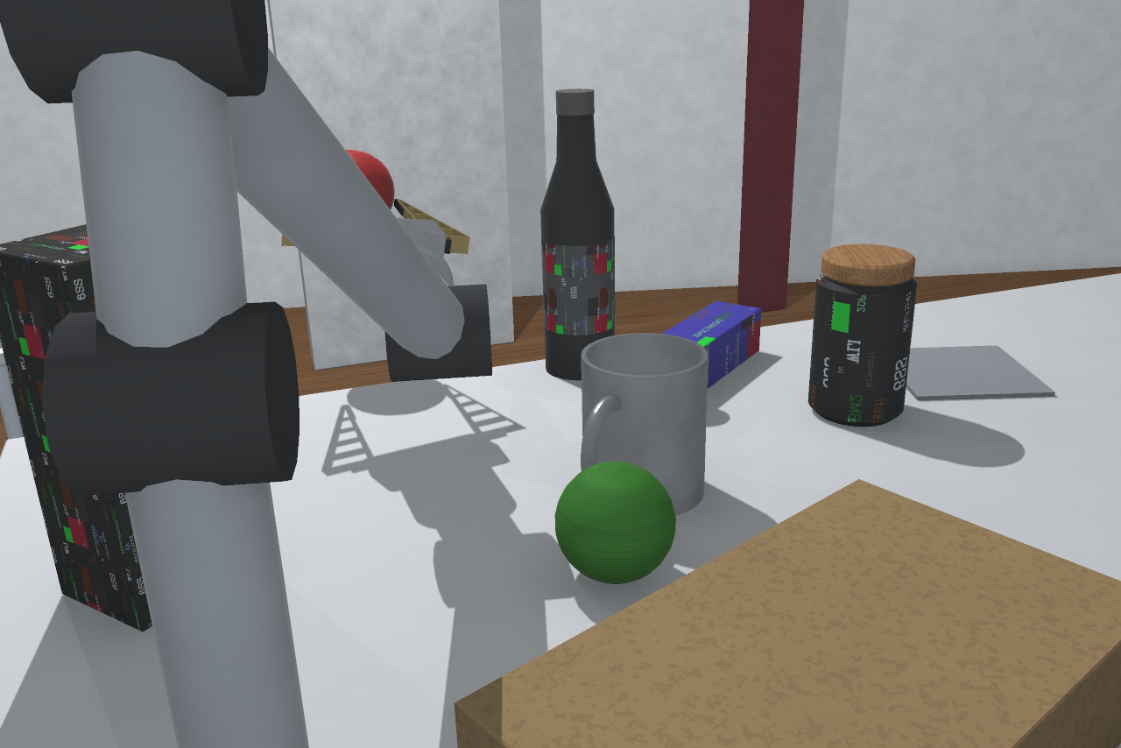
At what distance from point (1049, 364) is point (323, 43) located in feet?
6.859

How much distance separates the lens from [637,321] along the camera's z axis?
3096 mm

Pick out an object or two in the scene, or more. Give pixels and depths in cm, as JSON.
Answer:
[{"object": "tile", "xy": [969, 375], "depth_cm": 82.1}, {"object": "mug", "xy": [648, 409], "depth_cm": 59.8}]

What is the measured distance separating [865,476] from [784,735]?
1.139 feet

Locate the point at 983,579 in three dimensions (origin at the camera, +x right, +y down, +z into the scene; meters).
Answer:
(0.183, 0.089, 0.437)

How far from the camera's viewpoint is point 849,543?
1.532 ft

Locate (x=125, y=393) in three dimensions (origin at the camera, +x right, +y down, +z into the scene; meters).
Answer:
(-0.120, 0.005, 0.278)

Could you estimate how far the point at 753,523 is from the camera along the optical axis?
61.7cm

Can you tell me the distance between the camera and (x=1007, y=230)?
11.263 feet

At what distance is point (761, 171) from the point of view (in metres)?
2.977

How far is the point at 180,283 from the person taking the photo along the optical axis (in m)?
0.283

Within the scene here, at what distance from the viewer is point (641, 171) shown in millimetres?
3256

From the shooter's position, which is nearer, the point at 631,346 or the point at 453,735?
the point at 453,735

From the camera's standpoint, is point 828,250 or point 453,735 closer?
point 453,735

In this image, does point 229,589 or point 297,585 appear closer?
point 229,589

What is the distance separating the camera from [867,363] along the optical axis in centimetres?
71.8

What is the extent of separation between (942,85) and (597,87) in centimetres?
111.3

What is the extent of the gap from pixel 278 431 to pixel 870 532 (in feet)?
0.972
